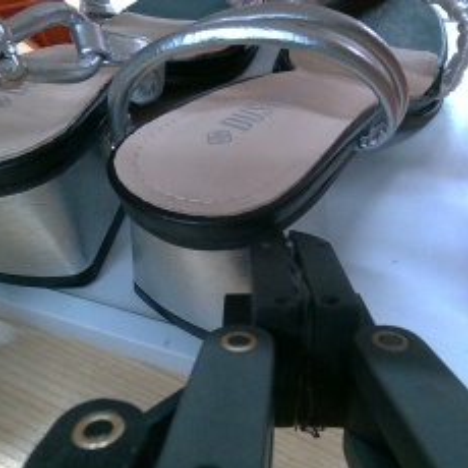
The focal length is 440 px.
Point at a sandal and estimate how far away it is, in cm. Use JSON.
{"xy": [216, 180], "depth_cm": 9.4}
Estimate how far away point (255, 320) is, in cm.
7.4
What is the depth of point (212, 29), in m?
0.088
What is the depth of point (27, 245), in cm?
13.5
